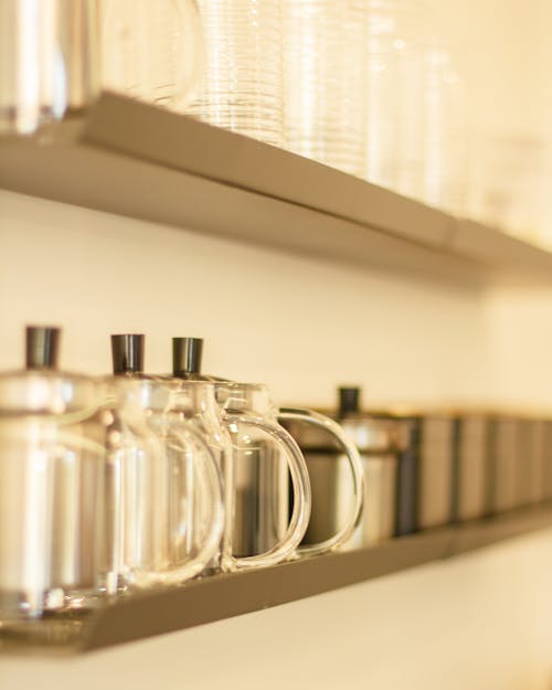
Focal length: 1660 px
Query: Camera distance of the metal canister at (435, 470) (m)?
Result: 1.7 m
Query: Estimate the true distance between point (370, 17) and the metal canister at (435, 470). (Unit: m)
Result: 0.5 m
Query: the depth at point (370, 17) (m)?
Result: 1.6 m
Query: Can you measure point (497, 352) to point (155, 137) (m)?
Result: 1.3 m
